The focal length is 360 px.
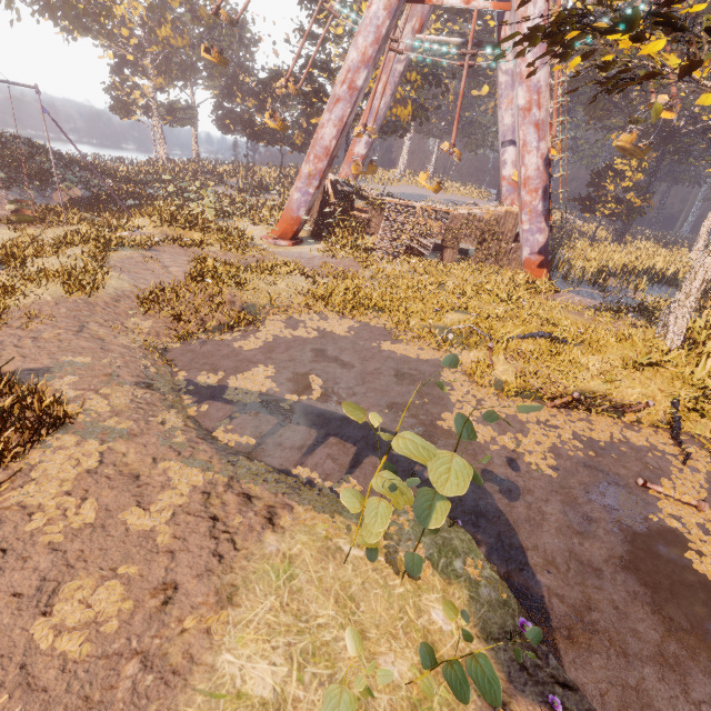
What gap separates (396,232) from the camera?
74.8 ft

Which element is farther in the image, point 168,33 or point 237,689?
point 168,33

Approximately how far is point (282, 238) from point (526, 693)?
21.8 metres

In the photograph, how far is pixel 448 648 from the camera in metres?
4.15

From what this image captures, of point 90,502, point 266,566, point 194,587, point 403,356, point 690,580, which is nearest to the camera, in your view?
point 194,587

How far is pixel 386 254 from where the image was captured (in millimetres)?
22266

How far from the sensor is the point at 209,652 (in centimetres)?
355

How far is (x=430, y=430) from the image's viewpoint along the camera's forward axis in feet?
26.3

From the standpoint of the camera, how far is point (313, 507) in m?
5.48

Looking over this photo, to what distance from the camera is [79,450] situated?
5480mm

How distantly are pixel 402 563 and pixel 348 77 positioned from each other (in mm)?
21539

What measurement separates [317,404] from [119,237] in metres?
13.6

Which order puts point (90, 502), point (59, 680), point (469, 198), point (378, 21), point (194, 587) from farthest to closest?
1. point (469, 198)
2. point (378, 21)
3. point (90, 502)
4. point (194, 587)
5. point (59, 680)

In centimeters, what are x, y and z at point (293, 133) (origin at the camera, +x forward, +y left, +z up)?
(3994, 693, 2490)

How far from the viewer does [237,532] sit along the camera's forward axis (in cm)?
475

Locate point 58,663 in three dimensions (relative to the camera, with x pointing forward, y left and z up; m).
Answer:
(3.30, 2.76, -2.86)

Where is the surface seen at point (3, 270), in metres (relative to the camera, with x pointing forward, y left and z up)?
(11.27, 11.15, 2.70)

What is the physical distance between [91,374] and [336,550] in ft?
19.9

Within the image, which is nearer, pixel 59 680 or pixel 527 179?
pixel 59 680

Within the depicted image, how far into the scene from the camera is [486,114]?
71.9 meters

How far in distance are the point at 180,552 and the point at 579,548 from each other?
6023 mm

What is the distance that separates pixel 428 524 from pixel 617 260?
36.0m

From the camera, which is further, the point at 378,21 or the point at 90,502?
the point at 378,21
